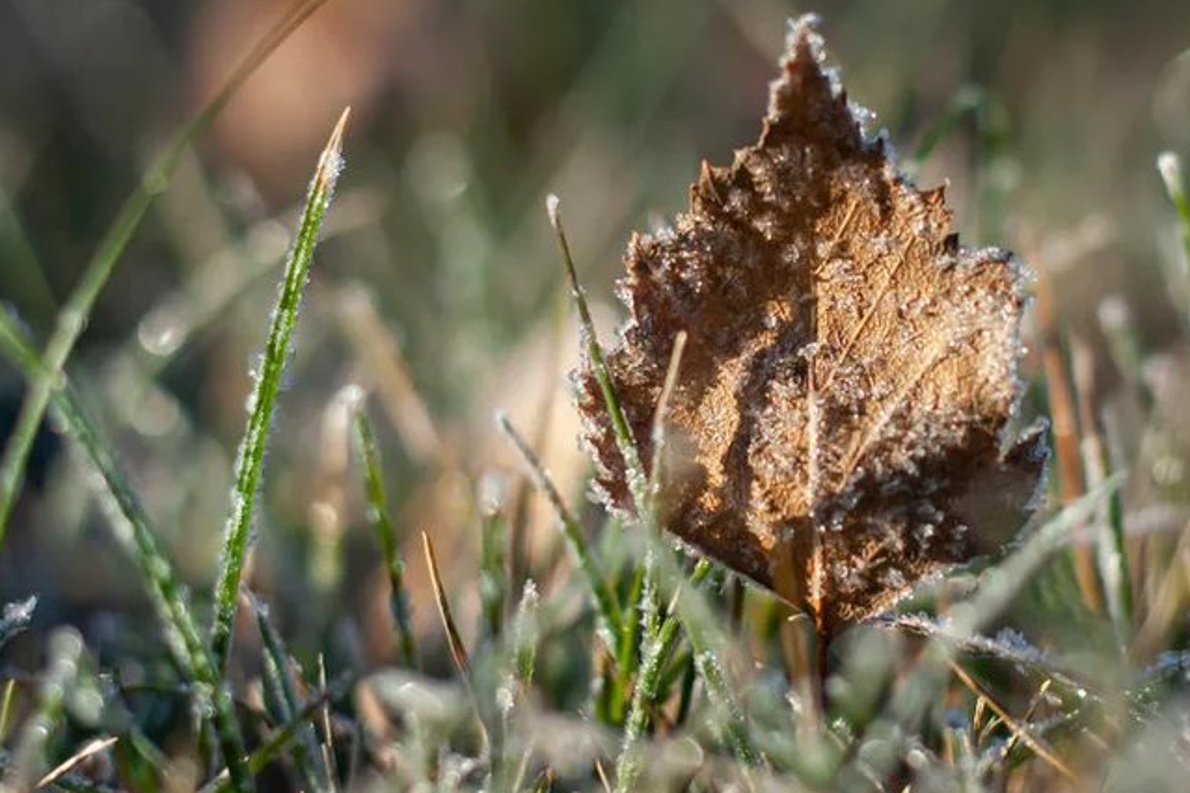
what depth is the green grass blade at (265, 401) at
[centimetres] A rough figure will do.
19 centimetres, roughly.

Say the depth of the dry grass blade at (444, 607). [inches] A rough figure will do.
The dry grass blade at (444, 607) sits about 7 inches away.

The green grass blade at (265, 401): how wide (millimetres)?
Somewhere near 2 millimetres.

